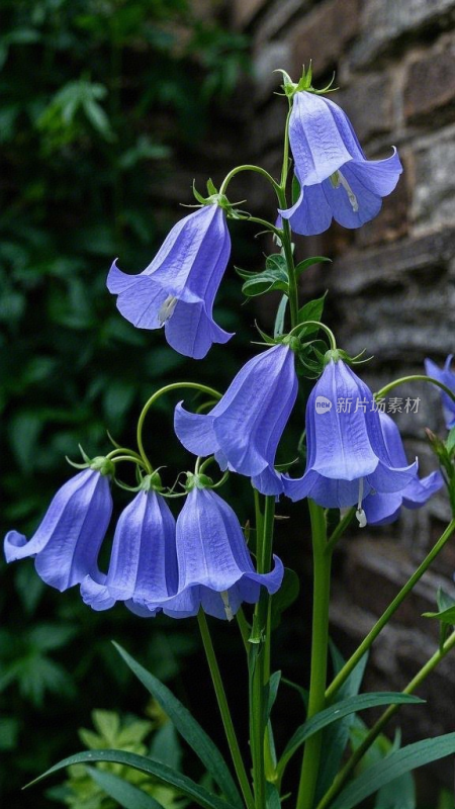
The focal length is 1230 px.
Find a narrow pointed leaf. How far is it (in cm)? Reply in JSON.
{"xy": [340, 714], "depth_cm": 46.7}
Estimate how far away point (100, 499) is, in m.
0.47
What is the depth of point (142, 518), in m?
0.46
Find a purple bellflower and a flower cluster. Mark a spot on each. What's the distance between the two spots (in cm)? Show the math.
Purple bellflower: pixel (346, 445), depth ≈ 42.8 cm
Flower cluster: pixel (146, 549), depth ≈ 45.6 cm
Offset across the image ≈ 8.2 cm
Depth offset = 45.6 − 42.8 = 2.8 cm
Straight-line distance = √(offset across the image² + depth offset²) = √(8.2² + 2.8²) = 8.7 cm
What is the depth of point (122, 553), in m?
0.46
